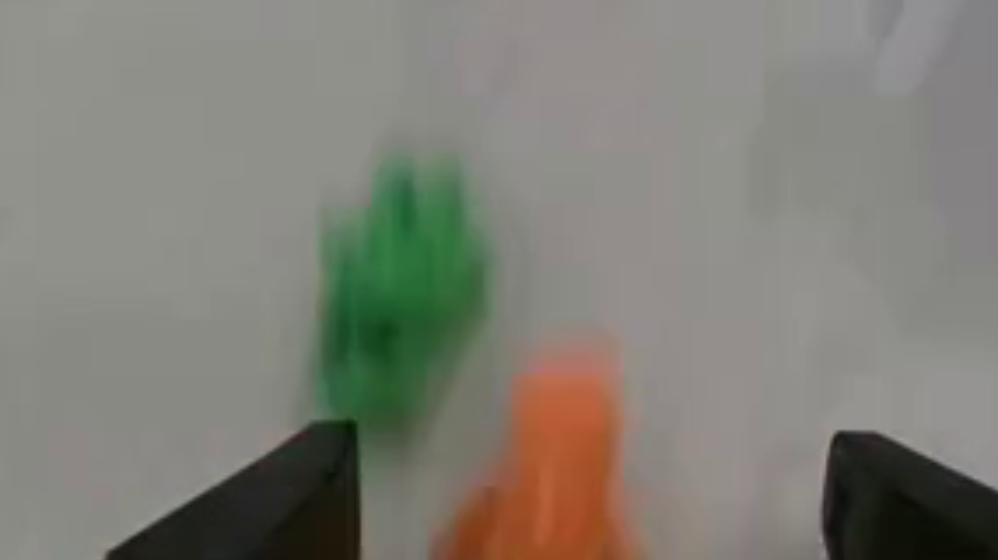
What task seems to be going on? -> Possibly picking up small objects
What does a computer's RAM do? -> Temporarily holds data and programs in use
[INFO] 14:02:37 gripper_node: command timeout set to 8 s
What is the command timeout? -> 8 s
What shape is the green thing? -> It is an irregular, chunky shape with a few short prongs sticking up at the top.
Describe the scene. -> A blurry close-up shows a small green object and an orange object on a plain greyish surface. Two dark gripper fingers reach in from the bottom left and bottom right. The upper right has some faint, paler and darker grey patches.
